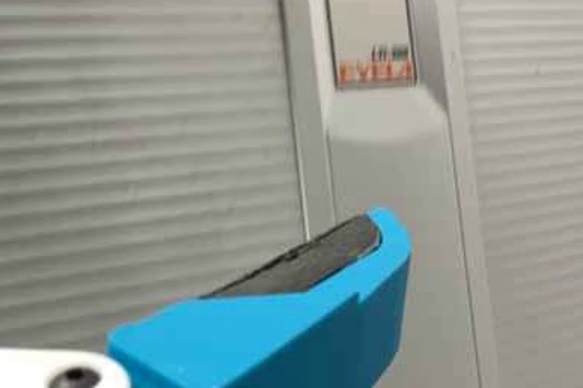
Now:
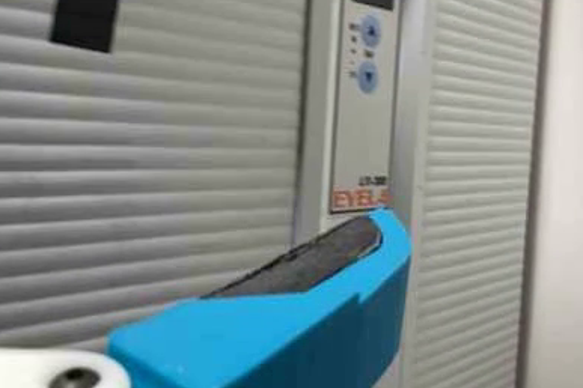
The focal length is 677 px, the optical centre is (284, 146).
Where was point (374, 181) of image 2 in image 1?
[392, 52]
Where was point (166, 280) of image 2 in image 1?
[147, 147]
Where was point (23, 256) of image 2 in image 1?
[0, 123]
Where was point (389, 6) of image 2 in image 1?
out of view
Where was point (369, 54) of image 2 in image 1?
out of view
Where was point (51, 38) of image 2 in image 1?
out of view
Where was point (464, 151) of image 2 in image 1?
[516, 15]
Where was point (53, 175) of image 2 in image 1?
[17, 53]
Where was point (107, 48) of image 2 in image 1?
out of view
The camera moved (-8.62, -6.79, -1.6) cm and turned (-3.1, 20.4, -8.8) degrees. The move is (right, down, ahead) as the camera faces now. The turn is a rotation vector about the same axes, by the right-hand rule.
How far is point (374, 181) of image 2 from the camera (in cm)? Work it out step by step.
Same point in image 1: (392, 52)
Lens distortion: small
With the camera's turn undone = (392, 52) rotated by (3.1, -20.4, 8.8) degrees = (165, 13)
Parallax in x = 165 - 374 = -209 px
Pixels from centre = 165 - 284 = -119 px
Depth = (focal length · move right - pixels from centre · move ahead) / parallax = (677 · (-8.62) - (-119) · (-1.6)) / (-209) = (-5835.74 - 190.4) / (-209) = -6026.14 / (-209) = 28.8 cm
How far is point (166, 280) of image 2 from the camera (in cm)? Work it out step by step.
Same point in image 1: (147, 147)
Lens distortion: small
With the camera's turn undone = (147, 147) rotated by (3.1, -20.4, 8.8) degrees = (-131, 63)
Parallax in x = -131 - 166 = -297 px
Pixels from centre = -131 - 284 = -415 px
Depth = (focal length · move right - pixels from centre · move ahead) / parallax = (677 · (-8.62) - (-415) · (-1.6)) / (-297) = (-5835.74 - 664) / (-297) = -6499.74 / (-297) = 21.9 cm
